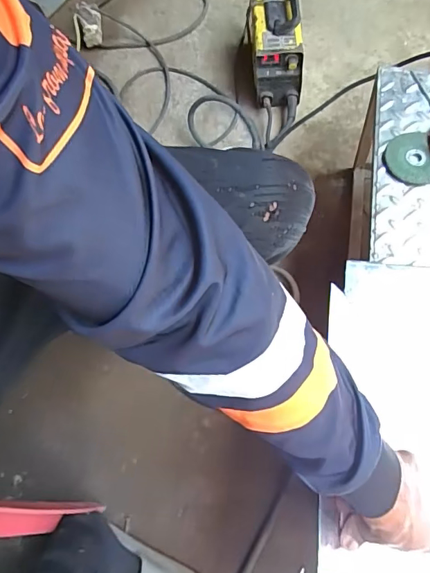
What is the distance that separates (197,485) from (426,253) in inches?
21.18

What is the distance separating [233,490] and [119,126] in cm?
72.4

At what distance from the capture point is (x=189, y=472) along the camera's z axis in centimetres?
81.9

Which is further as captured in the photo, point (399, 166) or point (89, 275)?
point (399, 166)

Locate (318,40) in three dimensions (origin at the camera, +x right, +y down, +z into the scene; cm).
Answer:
(25.7, -60.9, 104.4)

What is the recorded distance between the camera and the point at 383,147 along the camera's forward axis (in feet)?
2.063

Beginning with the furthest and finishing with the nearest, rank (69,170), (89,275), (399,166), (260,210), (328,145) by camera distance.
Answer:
(328,145), (399,166), (260,210), (89,275), (69,170)

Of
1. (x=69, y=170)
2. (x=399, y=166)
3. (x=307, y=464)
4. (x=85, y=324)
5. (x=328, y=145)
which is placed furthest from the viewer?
(x=328, y=145)

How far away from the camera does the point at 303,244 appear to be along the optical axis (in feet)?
2.865

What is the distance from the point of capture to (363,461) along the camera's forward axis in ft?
1.086

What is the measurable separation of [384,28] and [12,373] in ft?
4.052

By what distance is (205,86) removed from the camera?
1.058m

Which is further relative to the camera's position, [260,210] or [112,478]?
[112,478]

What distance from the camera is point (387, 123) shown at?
64.3 centimetres

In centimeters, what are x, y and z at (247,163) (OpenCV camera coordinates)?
(3.1, -11.6, 41.0)

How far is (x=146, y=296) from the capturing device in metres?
0.224

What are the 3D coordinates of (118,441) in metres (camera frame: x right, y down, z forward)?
(-0.167, 0.266, 0.847)

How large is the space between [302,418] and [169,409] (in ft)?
1.880

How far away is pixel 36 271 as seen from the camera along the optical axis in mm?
193

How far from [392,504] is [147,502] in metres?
0.551

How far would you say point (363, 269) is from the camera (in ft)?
1.906

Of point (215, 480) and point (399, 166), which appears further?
point (215, 480)

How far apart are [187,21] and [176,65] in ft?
0.378
